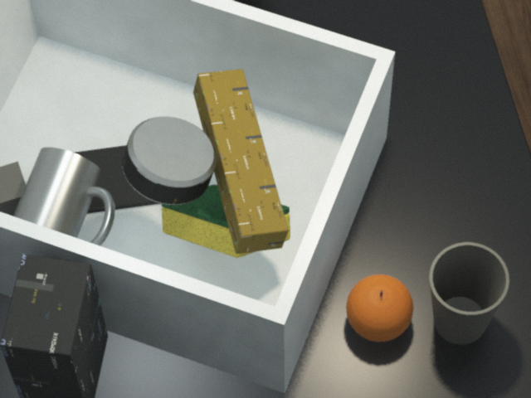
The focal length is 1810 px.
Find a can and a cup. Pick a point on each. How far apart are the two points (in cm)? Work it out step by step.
Can: pixel (169, 160), depth ≈ 167.1 cm
Cup: pixel (466, 290), depth ≈ 177.4 cm
Difference in the image plane ≈ 31.2 cm
Depth difference = 177.4 - 167.1 = 10.3 cm
Total distance = √(difference in the image plane² + depth difference²) = √(31.2² + 10.3²) = 32.9 cm
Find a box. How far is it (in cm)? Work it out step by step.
Location: (241, 162)
Opposite edges: (216, 167), (266, 153)
Apparent size = √((266 - 216)² + (167 - 153)²) = 52 px
Actual size ≈ 4.9 cm
Depth = focal length × actual size / apparent size = 1810 × 4.9 / 52 = 170.6 cm
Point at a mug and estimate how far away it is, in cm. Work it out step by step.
Location: (64, 194)
Opposite edges: (28, 179), (114, 209)
Apparent size = √((114 - 28)² + (209 - 179)²) = 91 px
Actual size ≈ 9.1 cm
Depth = focal length × actual size / apparent size = 1810 × 9.1 / 91 = 181.0 cm
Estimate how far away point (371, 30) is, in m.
1.93
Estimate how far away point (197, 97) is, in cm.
174.2
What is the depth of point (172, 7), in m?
1.77
